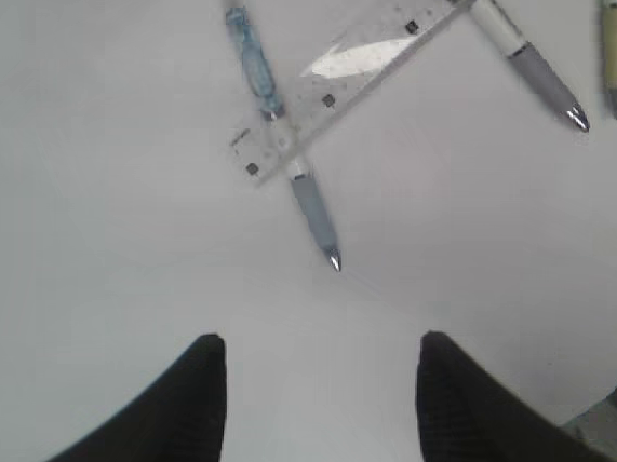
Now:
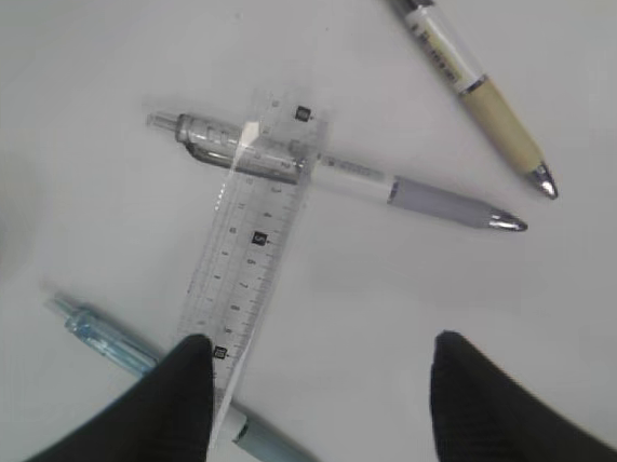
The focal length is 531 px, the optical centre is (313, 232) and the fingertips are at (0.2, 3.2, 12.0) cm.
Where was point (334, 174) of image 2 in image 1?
[490, 12]
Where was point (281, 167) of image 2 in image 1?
out of view
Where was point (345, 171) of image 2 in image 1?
[499, 14]
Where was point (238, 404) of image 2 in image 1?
[306, 158]
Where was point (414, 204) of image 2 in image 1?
[528, 69]
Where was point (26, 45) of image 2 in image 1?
out of view
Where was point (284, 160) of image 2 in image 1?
out of view
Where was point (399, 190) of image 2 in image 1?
[524, 52]
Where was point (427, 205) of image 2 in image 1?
[537, 74]
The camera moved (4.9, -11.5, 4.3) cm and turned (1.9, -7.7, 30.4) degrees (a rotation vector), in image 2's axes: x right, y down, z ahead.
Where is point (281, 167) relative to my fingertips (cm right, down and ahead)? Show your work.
In image 1: out of view, so can't triangulate
Depth by eye: about 19.8 cm
Right of the camera = (x - centre x) * depth / focal length = (281 - 313) * 19.8 / 531 = -1.2 cm
Down from the camera = (y - centre y) * depth / focal length = (167 - 232) * 19.8 / 531 = -2.4 cm
From the fingertips = (right, down, depth) - fingertips = (-1.2, -2.4, 19.8) - (0.2, 3.2, 12.0) = (-1.4, -5.6, 7.8) cm
If I closed now, would that point be between the fingertips? no
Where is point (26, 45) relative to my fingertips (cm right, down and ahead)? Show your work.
In image 1: out of view, so can't triangulate
Depth by eye: about 19.7 cm
Right of the camera: about -10.5 cm
Down from the camera: about -6.9 cm
From the fingertips = (right, down, depth) - fingertips = (-10.5, -6.9, 19.7) - (0.2, 3.2, 12.0) = (-10.7, -10.1, 7.7) cm
If I closed now, would that point be between the fingertips? no
